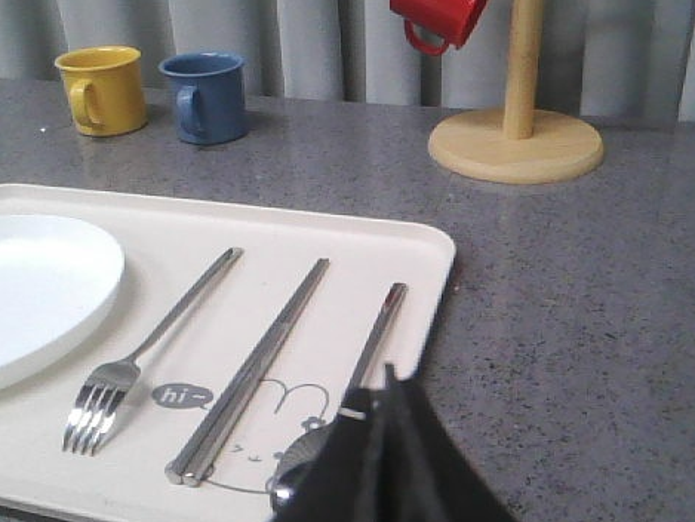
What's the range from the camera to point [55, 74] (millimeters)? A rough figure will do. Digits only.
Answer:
874
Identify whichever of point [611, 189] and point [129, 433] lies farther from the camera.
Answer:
point [611, 189]
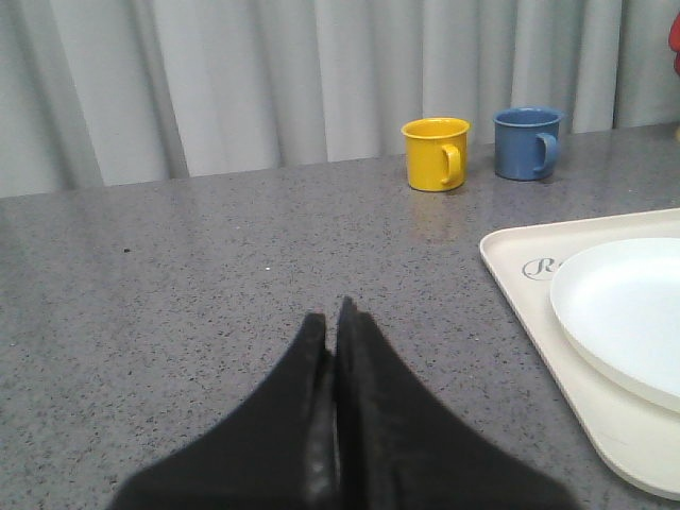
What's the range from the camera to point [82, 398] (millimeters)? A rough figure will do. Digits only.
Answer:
355
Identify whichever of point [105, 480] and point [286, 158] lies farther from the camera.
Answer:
point [286, 158]
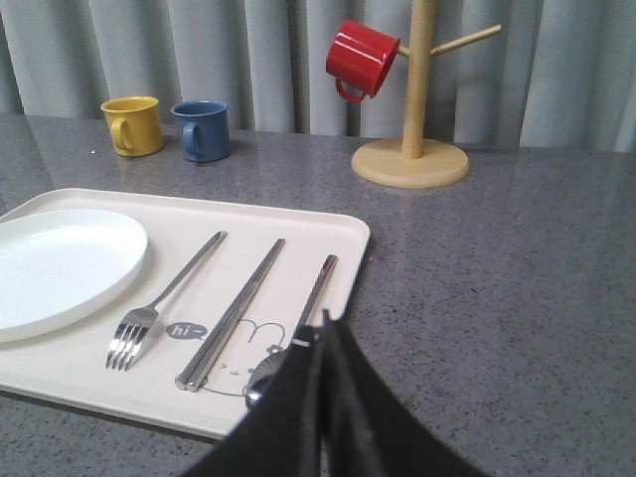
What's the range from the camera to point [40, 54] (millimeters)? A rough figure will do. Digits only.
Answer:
815
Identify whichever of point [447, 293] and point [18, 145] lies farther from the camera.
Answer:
point [18, 145]
